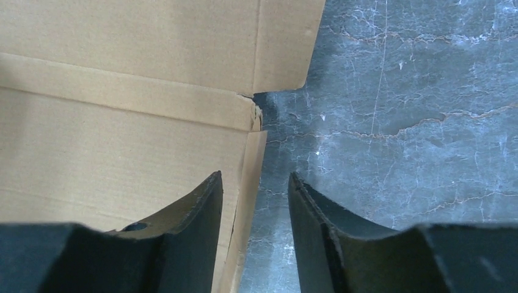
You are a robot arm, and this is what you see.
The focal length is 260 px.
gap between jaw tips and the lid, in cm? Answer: about 14.3 cm
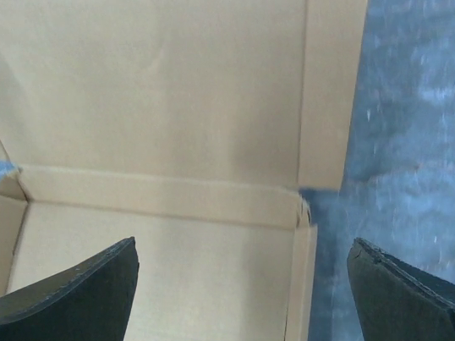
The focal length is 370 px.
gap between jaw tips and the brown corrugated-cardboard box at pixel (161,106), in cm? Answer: about 8.6 cm
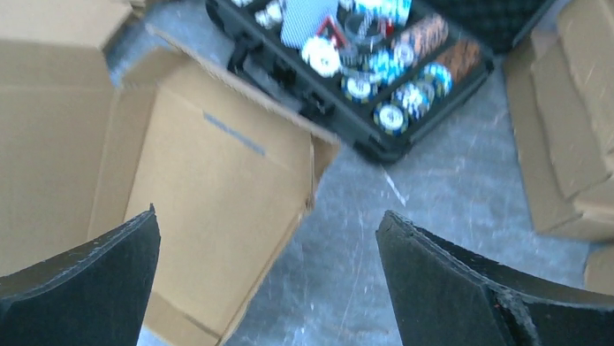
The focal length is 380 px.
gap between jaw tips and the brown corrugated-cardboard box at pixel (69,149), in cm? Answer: about 16.7 cm
